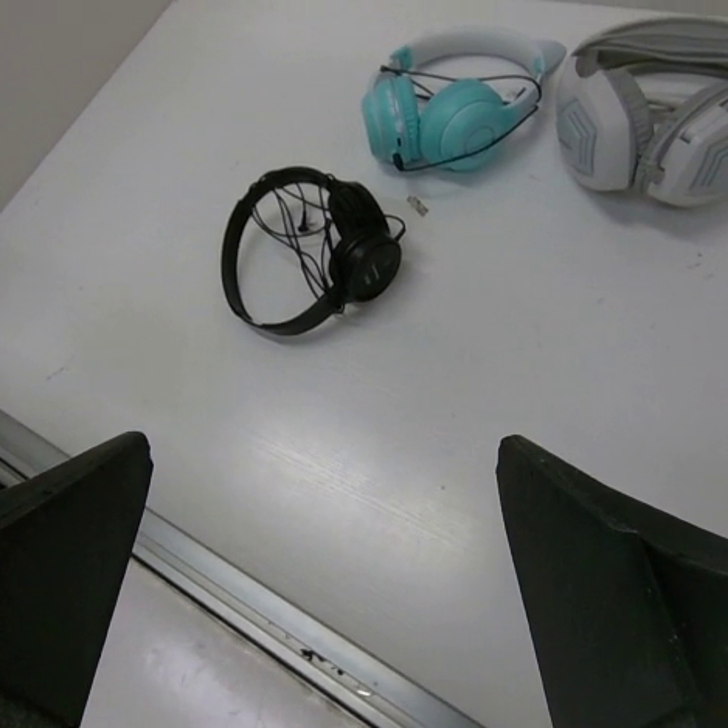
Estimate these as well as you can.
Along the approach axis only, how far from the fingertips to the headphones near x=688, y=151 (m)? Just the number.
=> 0.340
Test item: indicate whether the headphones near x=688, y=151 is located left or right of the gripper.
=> right
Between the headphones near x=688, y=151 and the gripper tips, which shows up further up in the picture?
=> the headphones near x=688, y=151
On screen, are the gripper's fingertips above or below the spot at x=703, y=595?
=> above
